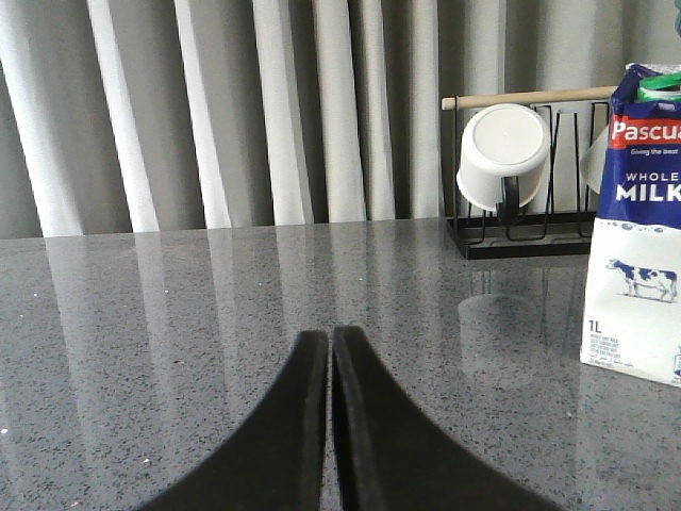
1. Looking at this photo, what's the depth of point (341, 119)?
Around 30.0 inches.
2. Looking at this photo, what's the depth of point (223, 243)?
Around 28.8 inches.
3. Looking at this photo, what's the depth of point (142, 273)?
Around 25.0 inches.
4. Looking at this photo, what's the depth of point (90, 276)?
Around 25.0 inches.
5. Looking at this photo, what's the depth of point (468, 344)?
Around 16.3 inches.
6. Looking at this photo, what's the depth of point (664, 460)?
Around 11.1 inches.
